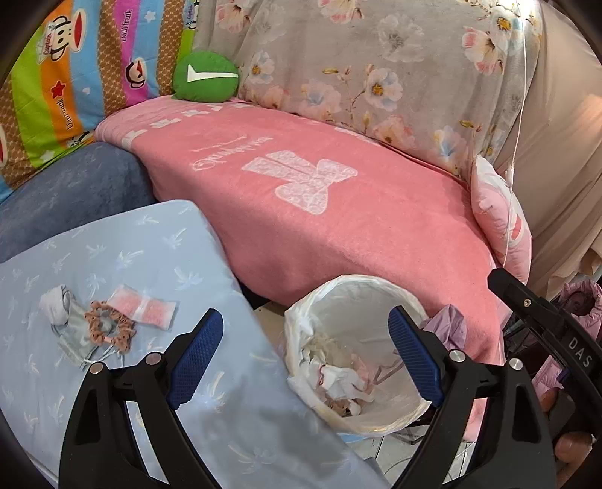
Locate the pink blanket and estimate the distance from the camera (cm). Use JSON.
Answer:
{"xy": [339, 211], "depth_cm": 44.9}

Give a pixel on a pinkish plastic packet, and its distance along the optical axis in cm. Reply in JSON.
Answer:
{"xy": [143, 307], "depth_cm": 24.5}

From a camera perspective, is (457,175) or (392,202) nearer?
(392,202)

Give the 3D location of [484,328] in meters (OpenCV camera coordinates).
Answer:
(0.347, 0.162, 0.331)

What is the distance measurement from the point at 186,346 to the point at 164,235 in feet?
1.141

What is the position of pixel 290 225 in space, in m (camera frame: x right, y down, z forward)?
(-0.028, -0.037, 0.407)

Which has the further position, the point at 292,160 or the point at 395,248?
the point at 292,160

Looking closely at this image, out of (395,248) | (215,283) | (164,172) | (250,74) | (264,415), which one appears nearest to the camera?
(264,415)

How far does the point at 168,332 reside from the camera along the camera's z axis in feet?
0.805

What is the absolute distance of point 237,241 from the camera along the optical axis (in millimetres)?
481

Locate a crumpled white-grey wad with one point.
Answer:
(57,309)

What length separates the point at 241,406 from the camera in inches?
8.16

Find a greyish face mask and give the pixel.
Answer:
[77, 339]

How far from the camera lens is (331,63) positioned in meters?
0.711

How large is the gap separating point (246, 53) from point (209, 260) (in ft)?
3.521

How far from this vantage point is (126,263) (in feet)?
0.958

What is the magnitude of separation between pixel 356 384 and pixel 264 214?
1.291ft

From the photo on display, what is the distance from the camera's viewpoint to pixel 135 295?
0.254 metres

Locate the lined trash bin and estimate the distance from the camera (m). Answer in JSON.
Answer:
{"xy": [410, 297], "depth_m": 0.360}

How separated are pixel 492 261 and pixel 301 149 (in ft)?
2.207

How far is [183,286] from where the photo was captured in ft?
0.986

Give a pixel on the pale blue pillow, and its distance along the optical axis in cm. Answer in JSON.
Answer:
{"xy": [124, 245], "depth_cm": 31.3}

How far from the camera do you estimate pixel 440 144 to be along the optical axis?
734mm
